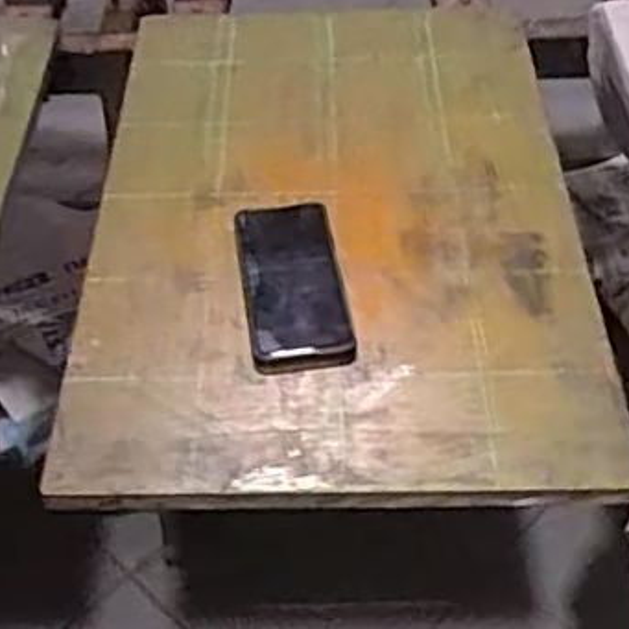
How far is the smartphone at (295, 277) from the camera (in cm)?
81.6
